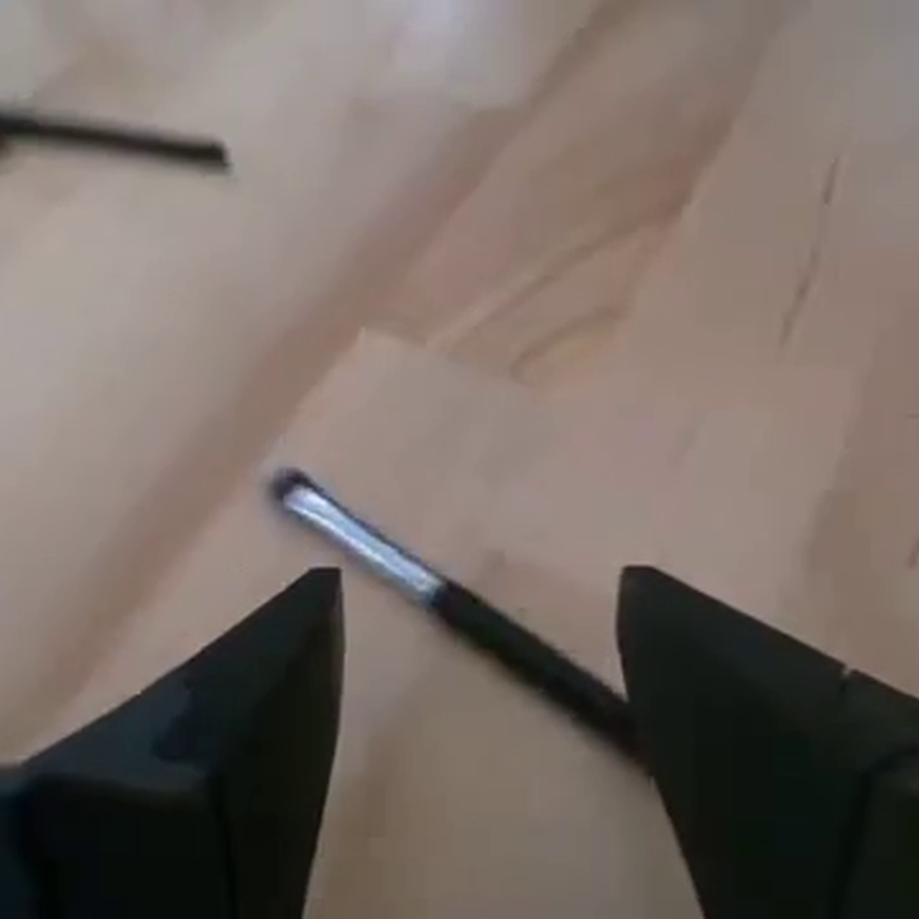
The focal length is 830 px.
Query: Are my finger tips less than 4 centimetres off from the thin dark brush handle at pixel (476, 621)? True or false?
Result: True.
